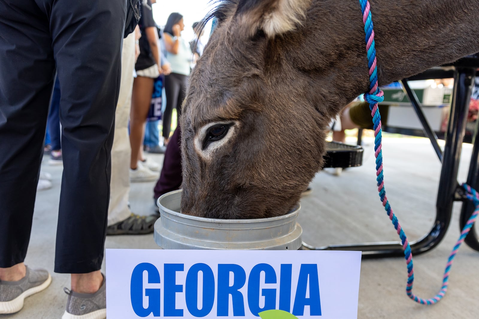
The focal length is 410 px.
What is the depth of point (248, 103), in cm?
125.3
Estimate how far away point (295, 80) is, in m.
1.276
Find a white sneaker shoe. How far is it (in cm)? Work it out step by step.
Pixel: (142, 174)
Edges: (130, 173), (157, 176)
Size in the image = sqrt((157 - 130)^2 + (176 - 173)^2) = 27 px
Actual size ≈ 23.0 cm
Depth = focal length * actual size / size in the image = 410 * 23.0 / 27 = 349.3 cm
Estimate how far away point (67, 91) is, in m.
1.359
